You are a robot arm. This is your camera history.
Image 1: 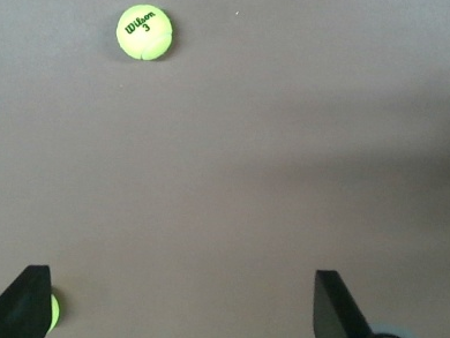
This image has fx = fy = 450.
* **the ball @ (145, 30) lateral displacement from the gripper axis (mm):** left 69
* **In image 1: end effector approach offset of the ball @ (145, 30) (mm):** 386
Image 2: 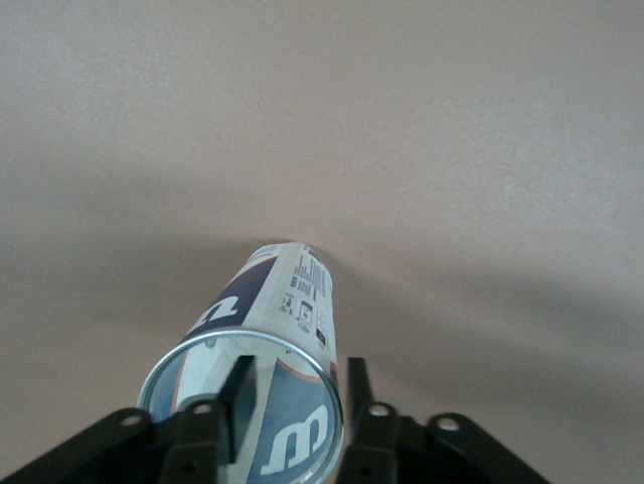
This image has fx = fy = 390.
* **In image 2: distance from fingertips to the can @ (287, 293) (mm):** 50
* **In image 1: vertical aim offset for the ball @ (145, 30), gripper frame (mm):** up 143
